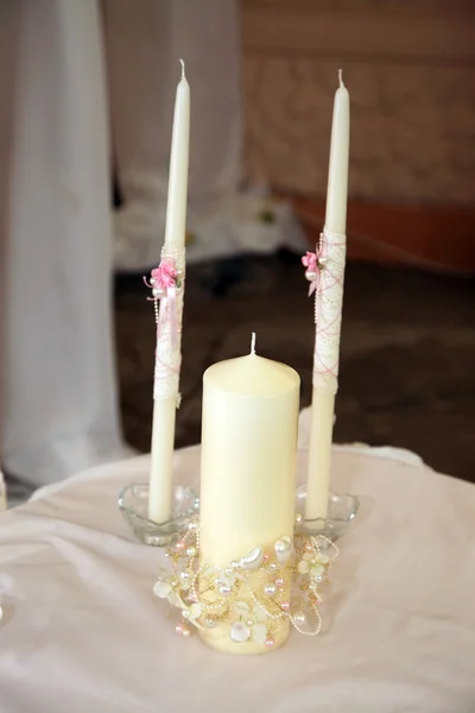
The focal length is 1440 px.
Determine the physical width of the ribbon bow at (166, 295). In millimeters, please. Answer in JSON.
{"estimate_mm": 18}

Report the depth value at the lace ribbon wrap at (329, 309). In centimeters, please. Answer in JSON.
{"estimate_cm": 93.1}

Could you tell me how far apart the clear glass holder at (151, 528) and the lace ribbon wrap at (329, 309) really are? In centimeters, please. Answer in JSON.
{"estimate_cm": 19.0}

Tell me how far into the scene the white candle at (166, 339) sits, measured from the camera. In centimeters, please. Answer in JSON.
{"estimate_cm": 93.1}

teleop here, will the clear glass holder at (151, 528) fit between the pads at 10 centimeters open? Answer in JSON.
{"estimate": true}

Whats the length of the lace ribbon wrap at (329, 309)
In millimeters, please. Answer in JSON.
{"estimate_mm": 103}

